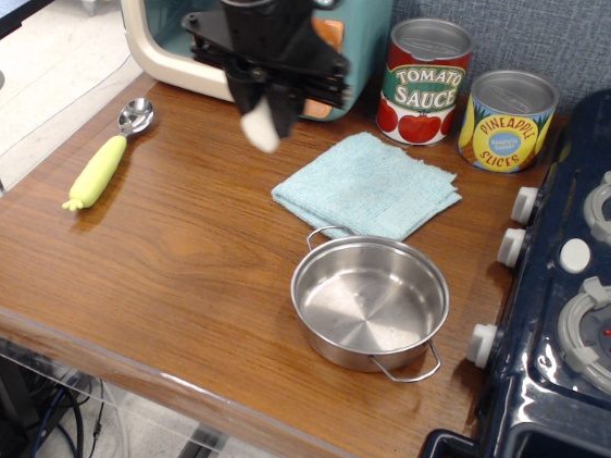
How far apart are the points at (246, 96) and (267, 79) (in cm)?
1.7
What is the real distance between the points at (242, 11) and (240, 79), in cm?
6.1
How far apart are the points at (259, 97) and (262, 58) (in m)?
0.053
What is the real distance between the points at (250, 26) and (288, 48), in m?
0.030
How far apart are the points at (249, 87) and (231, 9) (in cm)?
7.3
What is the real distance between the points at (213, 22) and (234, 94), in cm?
4.2
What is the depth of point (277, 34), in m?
0.339
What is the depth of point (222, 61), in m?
0.385
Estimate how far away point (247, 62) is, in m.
0.358
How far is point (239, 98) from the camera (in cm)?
39.2
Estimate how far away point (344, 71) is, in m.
0.345
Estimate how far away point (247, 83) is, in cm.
37.9
